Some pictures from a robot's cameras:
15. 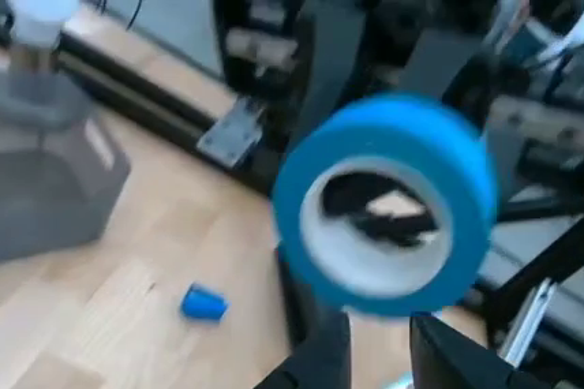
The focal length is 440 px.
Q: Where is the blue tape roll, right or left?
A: Right.
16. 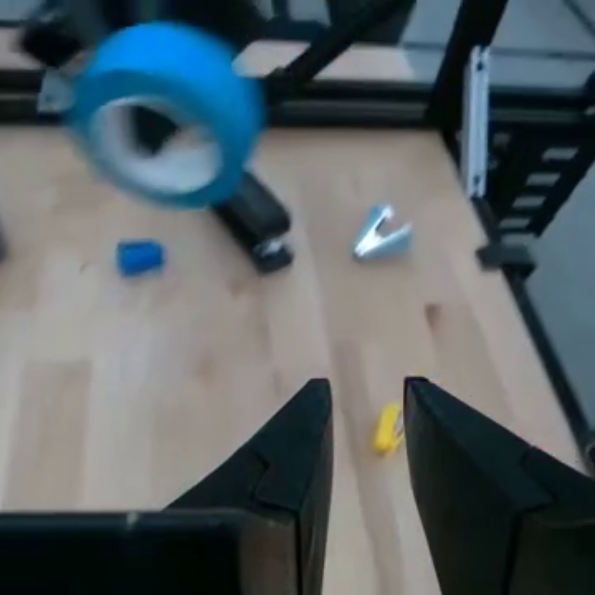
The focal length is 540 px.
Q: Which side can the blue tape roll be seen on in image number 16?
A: Left.
